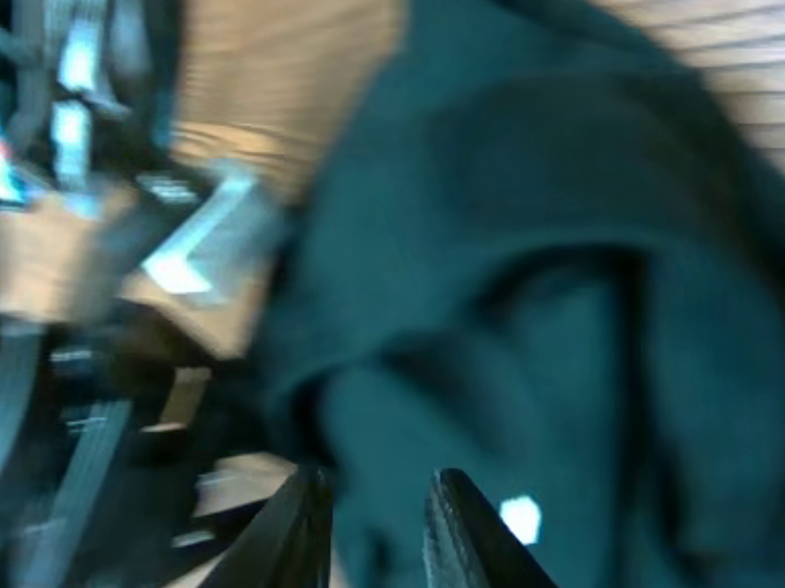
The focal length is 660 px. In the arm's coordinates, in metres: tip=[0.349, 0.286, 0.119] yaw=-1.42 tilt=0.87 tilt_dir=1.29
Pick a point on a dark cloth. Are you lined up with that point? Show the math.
Dark cloth: pixel (581, 317)
Going straight down, the gripper lands at: (646, 387)
Error right in the picture ≈ -0.015 m
Error up in the picture ≈ 0.014 m
Picture right, in the arm's axes = (cos(yaw), sin(yaw)) = (cos(-1.42), sin(-1.42)) = (0.150, -0.989)
Picture up, in the arm's axes = (-sin(yaw), cos(yaw)) = (0.989, 0.150)
Move = error right · picture right + error up · picture up = -0.015 · (0.150, -0.989) + 0.014 · (0.989, 0.150) = (0.012, 0.017) m
Goal = tip + move = (0.349, 0.286) + (0.012, 0.017) = (0.361, 0.303) m
Length of the move = √(0.012² + 0.017²) = 0.021 m
Lined up (within 0.02 m)? 0.021 ≥ 0.02, so no
